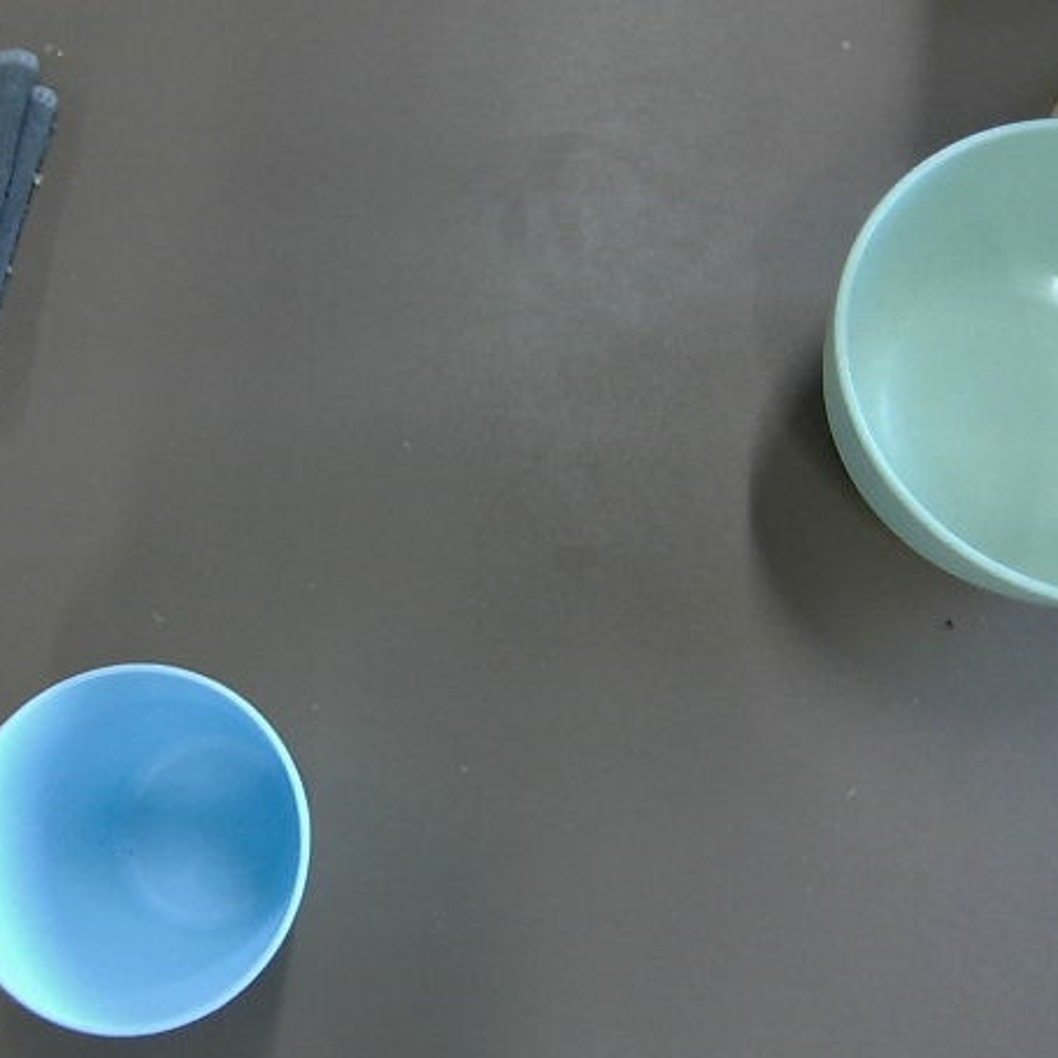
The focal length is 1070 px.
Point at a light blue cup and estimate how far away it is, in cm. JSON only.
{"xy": [129, 826], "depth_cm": 30.6}
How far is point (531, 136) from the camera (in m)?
0.354
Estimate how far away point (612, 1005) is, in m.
0.296
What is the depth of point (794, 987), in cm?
29.6
